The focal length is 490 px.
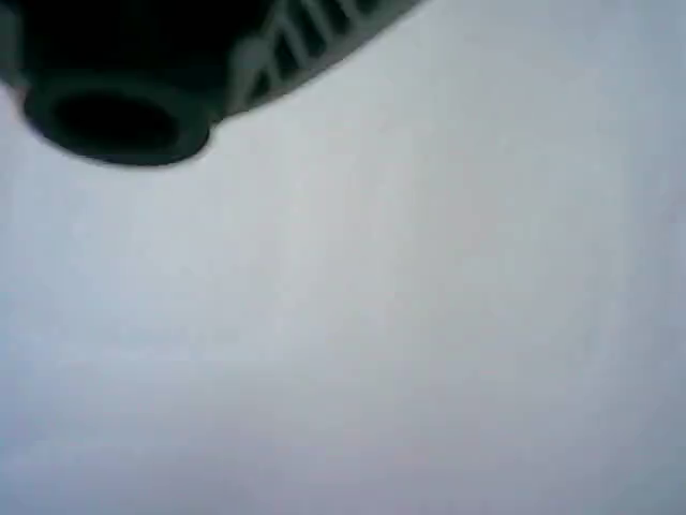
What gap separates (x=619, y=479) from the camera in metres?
0.24

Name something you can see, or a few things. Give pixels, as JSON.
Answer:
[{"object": "sleeve", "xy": [113, 119]}]
